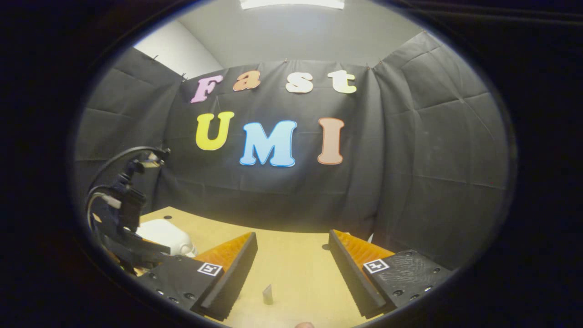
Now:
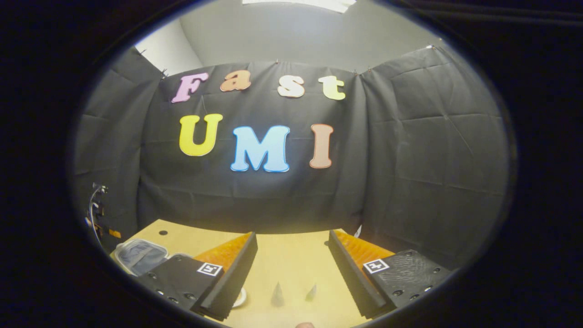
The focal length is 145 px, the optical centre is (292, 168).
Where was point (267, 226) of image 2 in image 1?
[271, 222]
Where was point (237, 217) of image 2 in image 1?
[243, 210]
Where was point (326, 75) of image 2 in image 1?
[336, 70]
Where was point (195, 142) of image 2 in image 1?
[209, 137]
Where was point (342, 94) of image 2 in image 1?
[353, 88]
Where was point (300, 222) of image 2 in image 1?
[306, 222]
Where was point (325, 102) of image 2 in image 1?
[335, 96]
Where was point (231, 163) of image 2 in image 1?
[240, 157]
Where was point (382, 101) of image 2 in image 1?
[395, 92]
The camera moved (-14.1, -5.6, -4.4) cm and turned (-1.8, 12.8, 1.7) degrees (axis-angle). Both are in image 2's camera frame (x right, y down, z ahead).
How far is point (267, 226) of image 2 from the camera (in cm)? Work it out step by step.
Match in image 1: (271, 222)
Lens distortion: too large to triangulate
Depth ≈ 82.5 cm
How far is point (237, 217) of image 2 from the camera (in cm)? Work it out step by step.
Match in image 1: (243, 210)
Lens distortion: too large to triangulate
Depth ≈ 79.9 cm
